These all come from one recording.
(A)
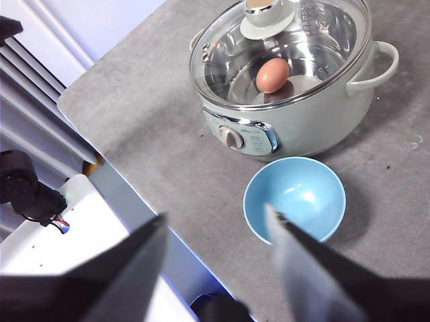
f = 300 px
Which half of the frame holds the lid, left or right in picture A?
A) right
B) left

A) right

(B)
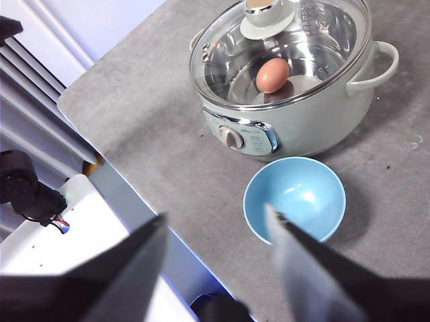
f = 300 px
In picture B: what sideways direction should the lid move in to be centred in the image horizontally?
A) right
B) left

B) left

